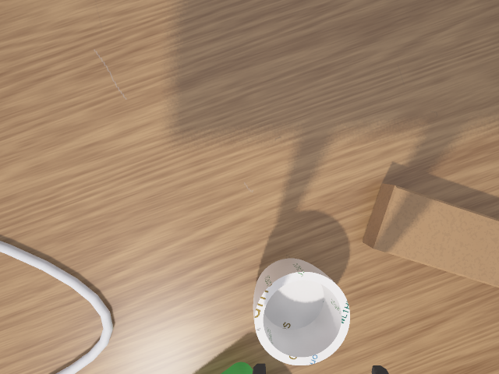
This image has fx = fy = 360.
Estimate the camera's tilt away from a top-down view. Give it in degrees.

6

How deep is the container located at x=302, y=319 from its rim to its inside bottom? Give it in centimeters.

2.0

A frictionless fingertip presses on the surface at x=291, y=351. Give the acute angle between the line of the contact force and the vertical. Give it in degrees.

89

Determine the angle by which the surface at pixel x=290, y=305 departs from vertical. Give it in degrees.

90

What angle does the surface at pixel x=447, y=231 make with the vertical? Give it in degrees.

90

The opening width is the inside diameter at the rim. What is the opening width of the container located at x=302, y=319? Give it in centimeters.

2.9

